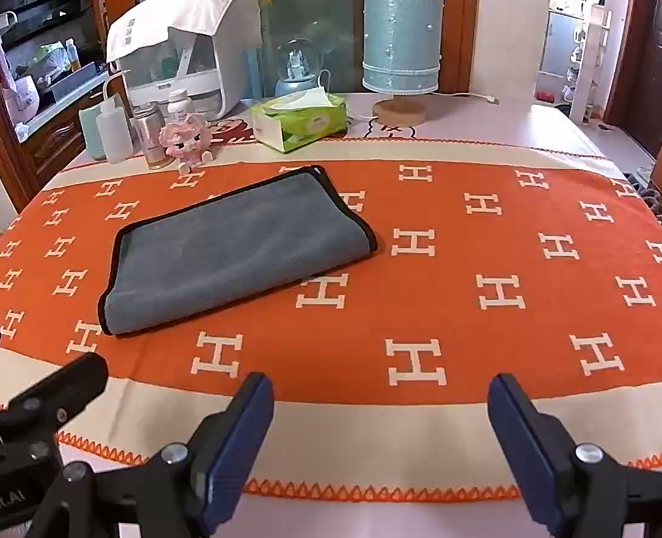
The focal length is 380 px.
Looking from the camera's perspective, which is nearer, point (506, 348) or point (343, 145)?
point (506, 348)

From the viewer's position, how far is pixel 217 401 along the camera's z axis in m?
0.287

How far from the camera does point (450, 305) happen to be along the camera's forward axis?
13.17 inches

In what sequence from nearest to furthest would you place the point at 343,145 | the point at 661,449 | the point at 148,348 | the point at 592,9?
the point at 661,449 < the point at 148,348 < the point at 343,145 < the point at 592,9

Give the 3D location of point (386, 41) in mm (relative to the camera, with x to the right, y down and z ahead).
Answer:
(78, -366, 515)

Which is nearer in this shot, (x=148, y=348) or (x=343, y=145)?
(x=148, y=348)

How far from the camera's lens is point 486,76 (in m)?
0.699

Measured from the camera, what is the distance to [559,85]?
2.549 meters

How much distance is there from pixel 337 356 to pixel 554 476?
247mm

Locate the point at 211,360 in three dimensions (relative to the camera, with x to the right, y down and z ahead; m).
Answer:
(-0.109, 0.080, 0.316)

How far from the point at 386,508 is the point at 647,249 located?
44.4 cm

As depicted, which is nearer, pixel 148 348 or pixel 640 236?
pixel 148 348

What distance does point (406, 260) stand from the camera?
1.249 ft

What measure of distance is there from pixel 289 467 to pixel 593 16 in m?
3.300

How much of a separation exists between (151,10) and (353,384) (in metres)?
0.764

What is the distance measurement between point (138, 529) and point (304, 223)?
0.346m

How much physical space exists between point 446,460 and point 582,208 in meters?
0.393

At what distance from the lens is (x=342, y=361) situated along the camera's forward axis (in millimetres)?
305

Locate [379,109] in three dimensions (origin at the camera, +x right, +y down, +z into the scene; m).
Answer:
(0.083, -0.293, 0.636)

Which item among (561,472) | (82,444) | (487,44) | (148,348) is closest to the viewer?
(561,472)

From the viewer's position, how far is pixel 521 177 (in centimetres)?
48.0

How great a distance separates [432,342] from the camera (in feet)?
1.010

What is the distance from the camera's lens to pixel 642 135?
207.9 cm
